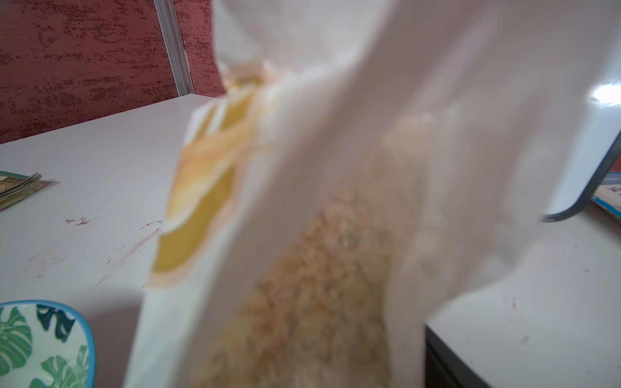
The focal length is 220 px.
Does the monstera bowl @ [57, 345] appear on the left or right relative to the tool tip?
left

